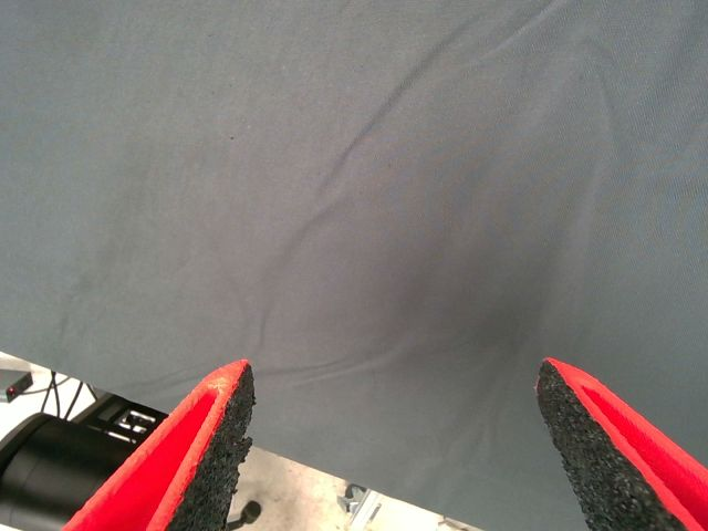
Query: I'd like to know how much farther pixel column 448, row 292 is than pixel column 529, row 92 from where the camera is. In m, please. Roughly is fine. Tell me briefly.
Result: Looks like 0.04 m.
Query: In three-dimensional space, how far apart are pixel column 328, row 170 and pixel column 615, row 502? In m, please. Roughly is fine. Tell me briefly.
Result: About 0.19 m, straight-line.
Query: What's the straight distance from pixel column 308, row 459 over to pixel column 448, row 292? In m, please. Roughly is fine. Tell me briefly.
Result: Approximately 0.16 m.
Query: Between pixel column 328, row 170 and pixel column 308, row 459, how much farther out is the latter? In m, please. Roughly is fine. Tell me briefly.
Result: Estimated 0.07 m.
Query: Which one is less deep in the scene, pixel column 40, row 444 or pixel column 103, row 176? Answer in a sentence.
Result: Pixel column 103, row 176 is nearer.
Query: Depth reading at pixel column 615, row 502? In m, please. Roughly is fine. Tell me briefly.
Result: 0.07 m, roughly.
